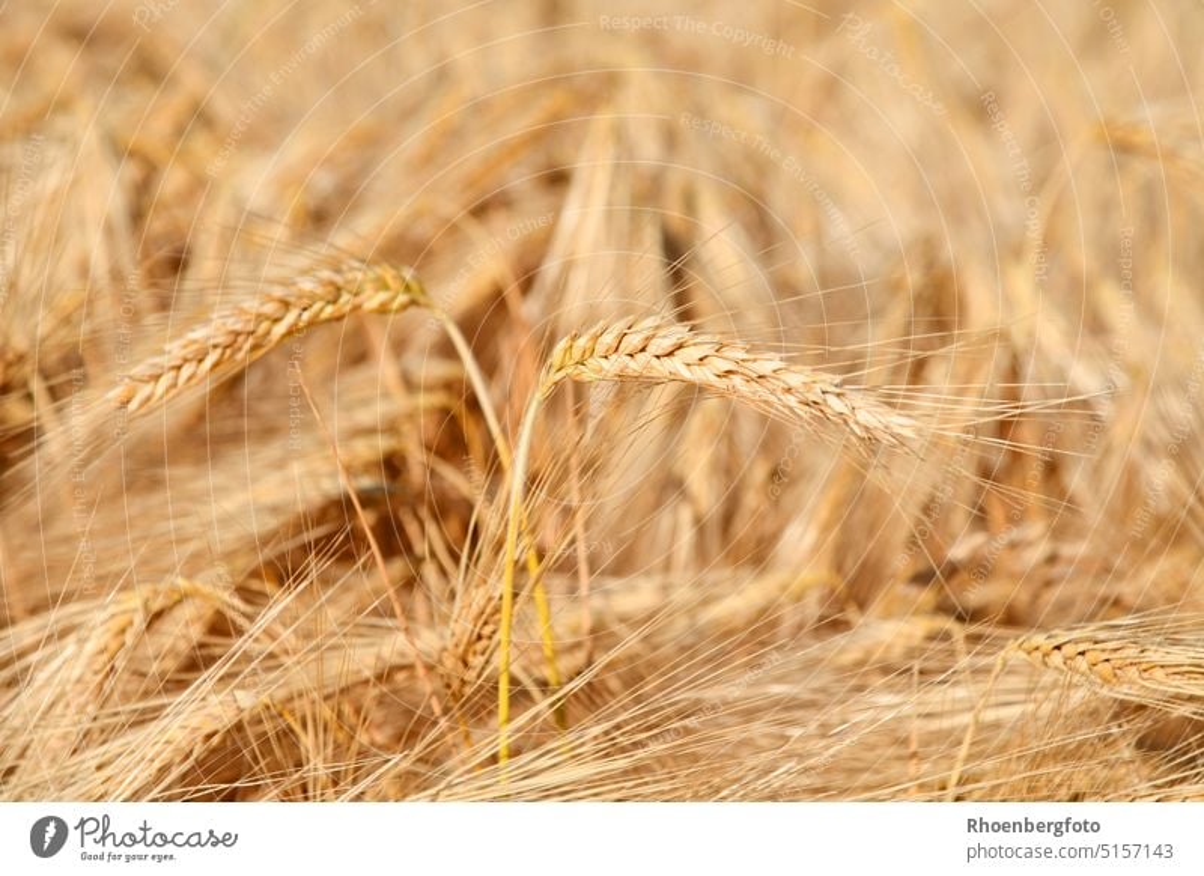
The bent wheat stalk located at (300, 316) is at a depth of 40 centimeters.
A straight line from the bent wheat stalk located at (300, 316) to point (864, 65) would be 22 centimeters long.
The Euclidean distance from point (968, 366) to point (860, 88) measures 11 centimeters.
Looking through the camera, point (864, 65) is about 54 centimeters away.
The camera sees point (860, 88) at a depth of 54 centimeters.
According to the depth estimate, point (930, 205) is 52 centimeters from the camera.
